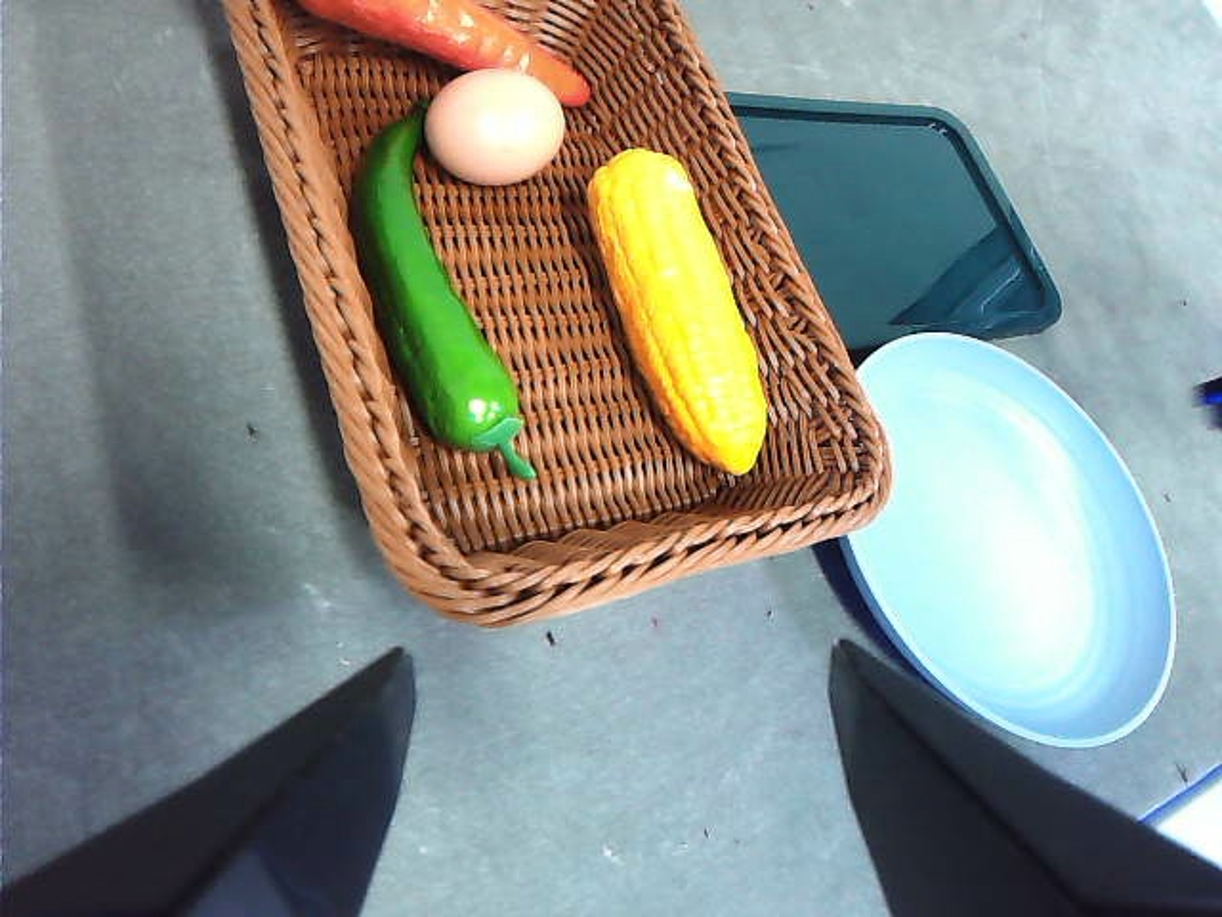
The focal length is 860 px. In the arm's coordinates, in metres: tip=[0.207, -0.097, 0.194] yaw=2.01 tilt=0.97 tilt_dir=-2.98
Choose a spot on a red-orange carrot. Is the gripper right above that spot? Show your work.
Red-orange carrot: pixel (451, 29)
Spot straight below the gripper: (406, 850)
Gap right in the picture ≈ -0.034 m, after correcting for the viewing angle (in raw pixels, the point is right of the landing spot)
Gap up in the picture ≈ 0.293 m
Picture right, in the arm's axes = (cos(yaw), sin(yaw)) = (cos(2.01), sin(2.01)) = (-0.425, 0.905)
Picture up, in the arm's axes = (-sin(yaw), cos(yaw)) = (-0.905, -0.425)
Move = gap right * picture right + gap up * picture up = -0.034 * (-0.425, 0.905) + 0.293 * (-0.905, -0.425) = (-0.251, -0.155) m
New position = tip + move = (0.207, -0.097) + (-0.251, -0.155) = (-0.044, -0.252) m
Length of the move = sqrt((-0.251)^2 + (-0.155)^2) = 0.295 m
Lined up (within 0.02 m)? 0.295 >= 0.02, so no
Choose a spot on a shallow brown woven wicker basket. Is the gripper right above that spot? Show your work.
Shallow brown woven wicker basket: pixel (632, 554)
Spot straight below the gripper: (406, 850)
Gap right in the picture ≈ 0.044 m
Gap up in the picture ≈ 0.072 m
Picture right, in the arm's axes = (cos(yaw), sin(yaw)) = (cos(2.01), sin(2.01)) = (-0.425, 0.905)
Picture up, in the arm's axes = (-sin(yaw), cos(yaw)) = (-0.905, -0.425)
Move = gap right * picture right + gap up * picture up = 0.044 * (-0.425, 0.905) + 0.072 * (-0.905, -0.425) = (-0.084, 0.009) m
New position = tip + move = (0.207, -0.097) + (-0.084, 0.009) = (0.123, -0.088) m
Length of the move = sqrt((-0.084)^2 + 0.009^2) = 0.084 m
Lined up (within 0.02 m)? 0.084 >= 0.02, so no
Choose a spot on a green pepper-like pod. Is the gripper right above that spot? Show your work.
Green pepper-like pod: pixel (430, 306)
Spot straight below the gripper: (406, 850)
Gap right in the picture ≈ -0.023 m, after correcting for the viewing angle (in raw pixels, the point is right of the landing spot)
Gap up in the picture ≈ 0.165 m
Picture right, in the arm's axes = (cos(yaw), sin(yaw)) = (cos(2.01), sin(2.01)) = (-0.425, 0.905)
Picture up, in the arm's axes = (-sin(yaw), cos(yaw)) = (-0.905, -0.425)
Move = gap right * picture right + gap up * picture up = -0.023 * (-0.425, 0.905) + 0.165 * (-0.905, -0.425) = (-0.140, -0.091) m
New position = tip + move = (0.207, -0.097) + (-0.140, -0.091) = (0.067, -0.188) m
Length of the move = sqrt((-0.140)^2 + (-0.091)^2) = 0.167 m
Lined up (within 0.02 m)? 0.167 >= 0.02, so no
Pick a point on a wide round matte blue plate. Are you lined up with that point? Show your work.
Wide round matte blue plate: pixel (1012, 535)
Spot straight below the gripper: (406, 850)
Gap right in the picture ≈ 0.280 m
Gap up in the picture ≈ 0.158 m
Picture right, in the arm's axes = (cos(yaw), sin(yaw)) = (cos(2.01), sin(2.01)) = (-0.425, 0.905)
Picture up, in the arm's axes = (-sin(yaw), cos(yaw)) = (-0.905, -0.425)
Move = gap right * picture right + gap up * picture up = 0.280 * (-0.425, 0.905) + 0.158 * (-0.905, -0.425) = (-0.262, 0.186) m
New position = tip + move = (0.207, -0.097) + (-0.262, 0.186) = (-0.055, 0.089) m
Length of the move = sqrt((-0.262)^2 + 0.186^2) = 0.321 m
Lined up (within 0.02 m)? 0.321 >= 0.02, so no
